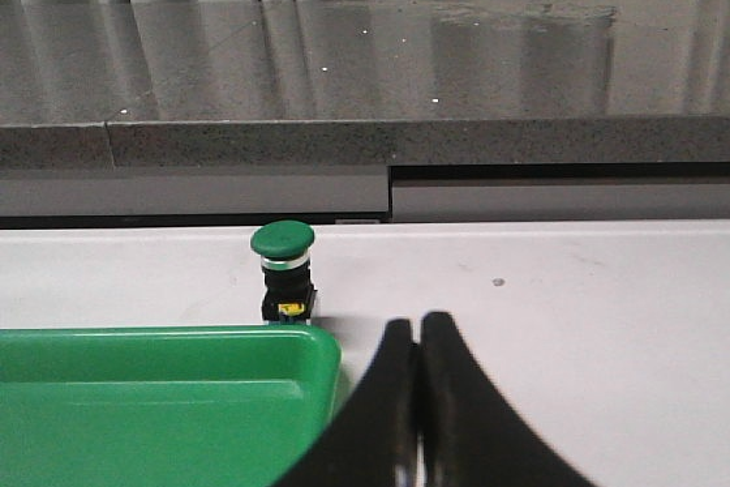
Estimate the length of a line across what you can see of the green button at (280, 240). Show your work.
Physical size ≈ 3.8 cm
Edge pixels: (250, 240), (313, 240)
Apparent size = 313 − 250 = 63 px
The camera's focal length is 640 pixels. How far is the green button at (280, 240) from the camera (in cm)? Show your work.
Distance = focal length × physical size ÷ apparent size = 640 × 3.8 ÷ 63 = 38.6 cm
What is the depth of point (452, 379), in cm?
8.9
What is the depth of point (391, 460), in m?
0.070
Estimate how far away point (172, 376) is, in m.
0.387
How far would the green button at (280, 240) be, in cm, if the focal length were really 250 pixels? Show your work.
Distance = focal length × physical size ÷ apparent size = 250 × 3.8 ÷ 63 = 15.1 cm
